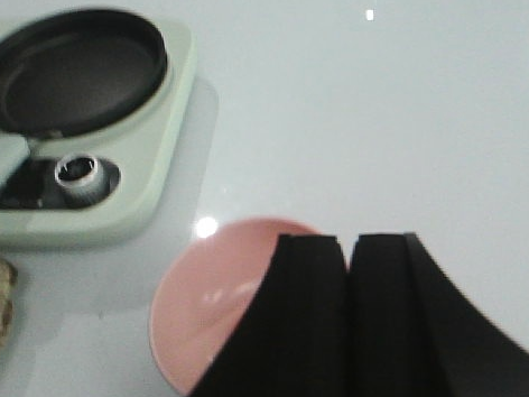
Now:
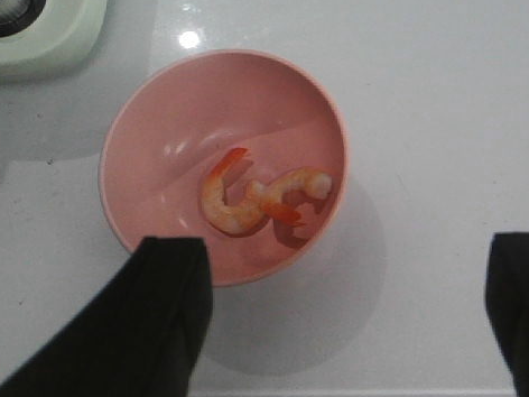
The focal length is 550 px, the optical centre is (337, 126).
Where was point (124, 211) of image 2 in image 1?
[167, 351]
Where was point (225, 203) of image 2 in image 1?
hidden
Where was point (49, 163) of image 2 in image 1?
[100, 315]
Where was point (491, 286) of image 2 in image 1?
on the gripper
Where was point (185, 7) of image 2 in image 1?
[224, 189]
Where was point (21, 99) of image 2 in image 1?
[84, 263]
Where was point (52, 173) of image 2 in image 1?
[102, 327]
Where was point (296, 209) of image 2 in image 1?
hidden
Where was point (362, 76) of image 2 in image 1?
hidden
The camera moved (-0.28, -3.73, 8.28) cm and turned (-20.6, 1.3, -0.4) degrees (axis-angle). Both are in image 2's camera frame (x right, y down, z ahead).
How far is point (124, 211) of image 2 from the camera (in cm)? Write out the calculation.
Same point in image 1: (167, 351)
Lens distortion: small
Without the rotation = (167, 351) rotated by (20.6, -1.3, 0.4) degrees = (165, 141)
Shift in y = 141 − 211 = -70 px
Pixels from centre = 141 − 126 = 15 px
Depth = (focal length × move down − pixels from centre × move ahead) / shift = (550 × (-3.73) − 15 × 8.28) / (-70) = (-2051.5 − 124.2) / (-70) = -2175.7 / (-70) = 31.1 cm
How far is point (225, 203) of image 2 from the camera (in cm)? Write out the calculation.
Same point in image 1: hidden, so can't triangulate
Estimated depth ≈ 34.8 cm
